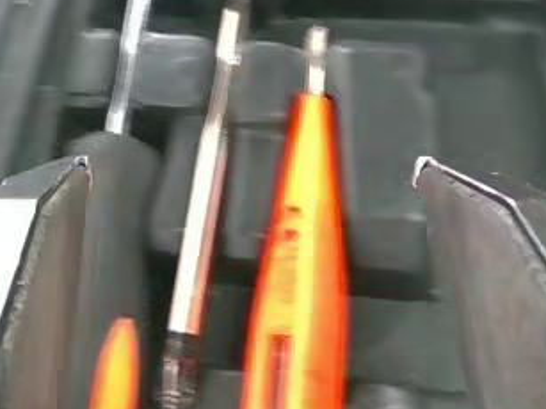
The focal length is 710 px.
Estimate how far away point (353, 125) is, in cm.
14.3
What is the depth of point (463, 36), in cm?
16.7
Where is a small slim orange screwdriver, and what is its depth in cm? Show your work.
Pixel: (292, 304)
Opposite edges: (256, 289), (348, 295)
Size in the image = √((348 − 256)² + (295 − 289)²) = 92 px
True size ≈ 1.7 cm
Distance = focal length × true size ÷ size in the image = 710 × 1.7 ÷ 92 = 13.1 cm
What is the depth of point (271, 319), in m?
0.126
